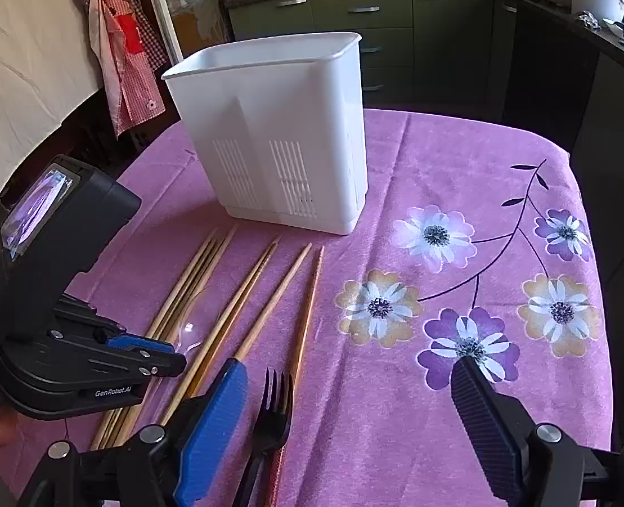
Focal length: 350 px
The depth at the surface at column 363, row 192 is 0.30 metres.
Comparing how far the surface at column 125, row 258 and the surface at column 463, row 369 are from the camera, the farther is the surface at column 125, row 258.
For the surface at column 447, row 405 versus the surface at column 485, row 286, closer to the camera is the surface at column 447, row 405.
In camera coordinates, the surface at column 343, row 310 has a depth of 0.25 metres.
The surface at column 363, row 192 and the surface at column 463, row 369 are 0.22 metres apart.
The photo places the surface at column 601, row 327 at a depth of 0.20 metres.
